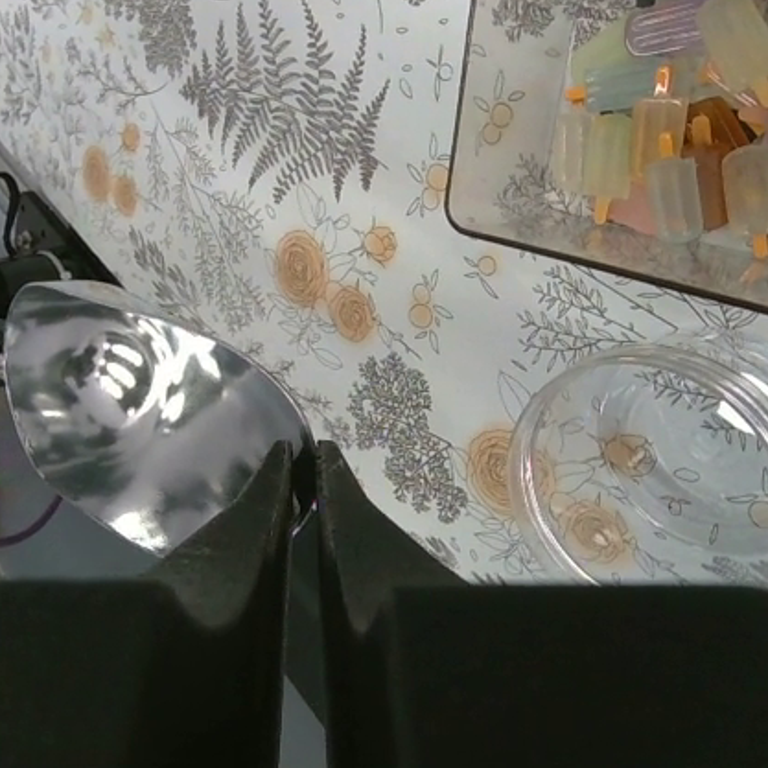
Forward gap along the tool axis between gripper tips and the shiny metal scoop at pixel [146, 420] (inches)?
1.2
Along the gripper's pointing direction, would the flowered table cover at pixel [223, 85] lie beyond a 20 inches advance?
No.
How long is a straight line from the fingertips to the jar at pixel [686, 457] (inches)?
6.6
Which direction and how far sideways to align the fingertips with the flowered table cover at pixel [223, 85] (inches)? Positive means right.
-1.9
